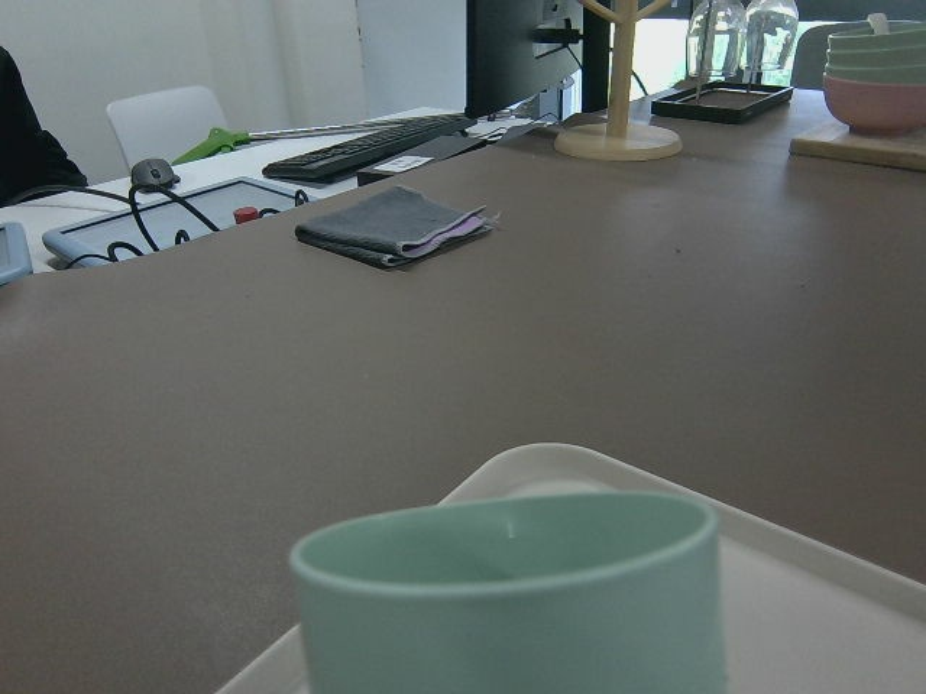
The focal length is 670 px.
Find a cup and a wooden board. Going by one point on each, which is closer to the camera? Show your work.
Cup: pixel (583, 593), depth ≈ 15.5 cm
Wooden board: pixel (831, 140), depth ≈ 72.0 cm
Depths: 15.5 < 72.0
Closer: cup
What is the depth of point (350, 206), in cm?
59.4
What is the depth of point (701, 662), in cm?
17.6
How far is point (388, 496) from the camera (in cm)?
28.5
